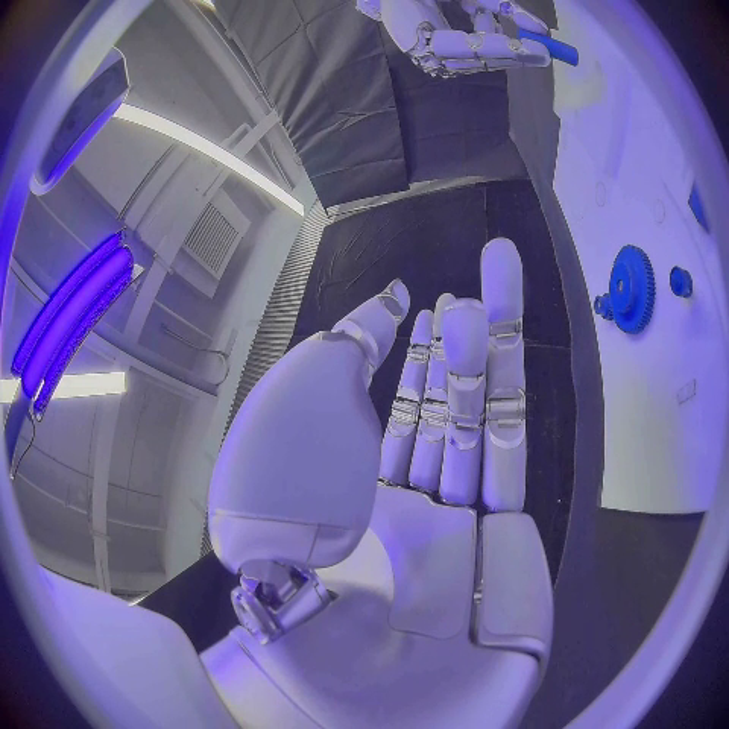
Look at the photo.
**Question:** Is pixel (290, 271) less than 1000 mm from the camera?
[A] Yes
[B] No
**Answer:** [B]

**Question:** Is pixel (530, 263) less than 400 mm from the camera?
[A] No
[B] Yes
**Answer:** [A]

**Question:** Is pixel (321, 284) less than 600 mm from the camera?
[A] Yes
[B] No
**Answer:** [B]

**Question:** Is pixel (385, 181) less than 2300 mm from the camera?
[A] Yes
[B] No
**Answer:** [A]

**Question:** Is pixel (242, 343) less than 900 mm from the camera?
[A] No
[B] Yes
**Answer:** [A]

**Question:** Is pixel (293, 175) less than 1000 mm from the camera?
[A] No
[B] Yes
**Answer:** [A]

